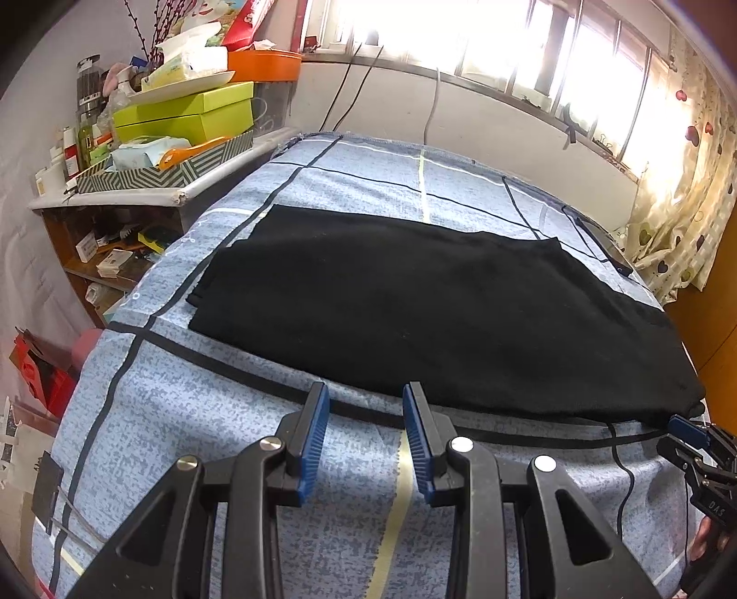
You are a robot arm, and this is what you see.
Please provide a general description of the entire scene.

The photo shows a room in which a dark piece of fabric is laid out beneath a bright, barred window, with a patterned curtain hanging on the right. A cluttered unit holding boxes, bottles and other household items stands on the left. Black gripper jaws with blue tips are visible in the foreground, and part of another gripper appears at the right edge.

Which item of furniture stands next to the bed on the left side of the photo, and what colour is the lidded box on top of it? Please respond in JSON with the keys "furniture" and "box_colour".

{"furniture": "shelf unit", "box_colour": "lime green"}

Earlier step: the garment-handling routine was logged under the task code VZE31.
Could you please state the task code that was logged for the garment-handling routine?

The task code logged for the garment-handling routine was VZE31.

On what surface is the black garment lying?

The black garment is lying on a bed covered with a light blue sheet patterned with dark and pale lines.

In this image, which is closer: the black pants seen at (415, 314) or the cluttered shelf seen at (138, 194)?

the black pants

